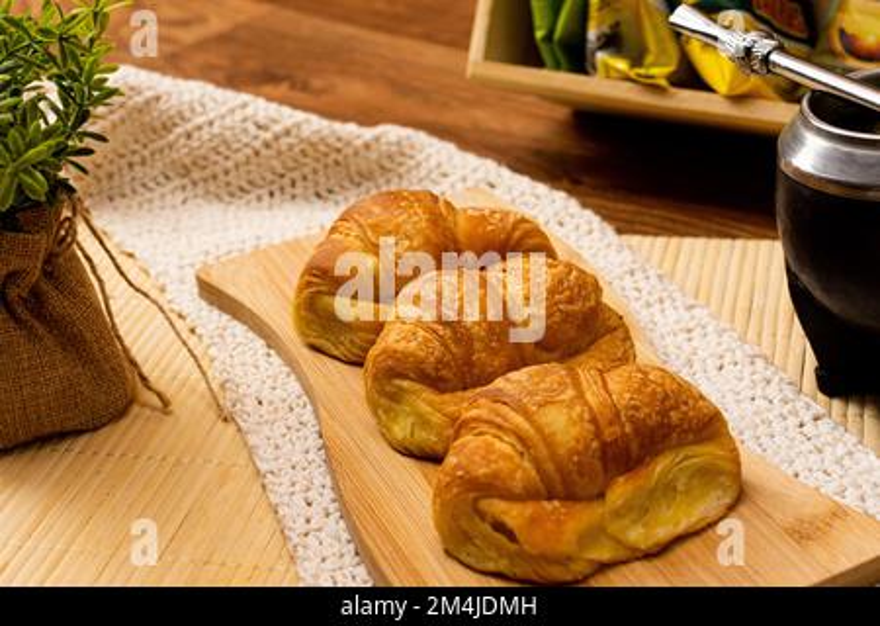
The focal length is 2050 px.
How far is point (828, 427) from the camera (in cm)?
87.1
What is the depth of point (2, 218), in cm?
83.2
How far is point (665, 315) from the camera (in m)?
0.959
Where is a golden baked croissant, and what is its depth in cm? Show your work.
Pixel: (579, 470)
Opposite edges: (435, 501), (732, 439)
Span in pixels = √((732 - 435)² + (501 - 439)²) = 303 px
True span ≈ 11.3 cm
Distance = focal length · true span / span in pixels = 2050 · 11.3 / 303 = 76.5 cm
